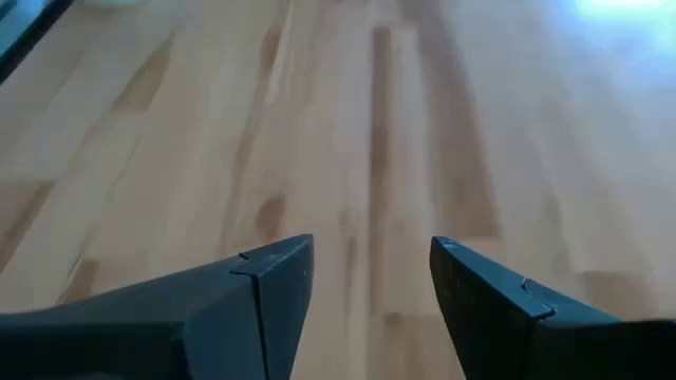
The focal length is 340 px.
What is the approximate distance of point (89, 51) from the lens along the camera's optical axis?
324 millimetres

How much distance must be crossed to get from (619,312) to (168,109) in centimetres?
35.3

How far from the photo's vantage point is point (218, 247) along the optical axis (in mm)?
221

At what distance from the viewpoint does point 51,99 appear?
28.9cm

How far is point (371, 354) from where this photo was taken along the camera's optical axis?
18.9 centimetres

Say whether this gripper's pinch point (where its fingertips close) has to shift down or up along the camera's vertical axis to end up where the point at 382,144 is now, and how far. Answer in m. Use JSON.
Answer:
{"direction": "up", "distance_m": 0.055}

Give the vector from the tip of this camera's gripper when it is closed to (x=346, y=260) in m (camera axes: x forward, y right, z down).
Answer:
(0.108, -0.010, 0.026)

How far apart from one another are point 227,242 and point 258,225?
2.2 cm

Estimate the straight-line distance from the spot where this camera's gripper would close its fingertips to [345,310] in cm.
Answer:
10.6

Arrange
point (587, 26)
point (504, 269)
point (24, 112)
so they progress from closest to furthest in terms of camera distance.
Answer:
point (504, 269), point (24, 112), point (587, 26)

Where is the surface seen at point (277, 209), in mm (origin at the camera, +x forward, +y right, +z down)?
(237, -47, 13)

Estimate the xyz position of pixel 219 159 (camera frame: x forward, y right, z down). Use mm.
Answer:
(258, -95, -23)

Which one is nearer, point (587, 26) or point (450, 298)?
point (450, 298)

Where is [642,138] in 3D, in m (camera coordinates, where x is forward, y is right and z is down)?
(0.277, 0.243, -0.042)

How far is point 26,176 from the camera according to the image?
0.247 m

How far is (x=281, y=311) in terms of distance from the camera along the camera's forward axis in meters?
0.071

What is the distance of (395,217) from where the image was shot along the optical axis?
0.235 m

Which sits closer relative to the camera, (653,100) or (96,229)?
(96,229)

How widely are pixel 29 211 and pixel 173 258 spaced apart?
112 millimetres

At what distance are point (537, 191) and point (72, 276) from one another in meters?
0.315

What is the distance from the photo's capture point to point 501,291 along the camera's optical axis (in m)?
0.068

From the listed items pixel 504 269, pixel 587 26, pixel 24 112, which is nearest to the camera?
pixel 504 269

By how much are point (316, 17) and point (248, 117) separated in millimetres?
155

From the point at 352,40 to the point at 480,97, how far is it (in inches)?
5.39

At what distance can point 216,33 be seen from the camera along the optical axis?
343mm

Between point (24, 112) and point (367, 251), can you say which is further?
point (24, 112)

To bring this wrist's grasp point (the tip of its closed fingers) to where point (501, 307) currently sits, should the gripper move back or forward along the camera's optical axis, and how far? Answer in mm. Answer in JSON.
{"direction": "back", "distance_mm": 42}
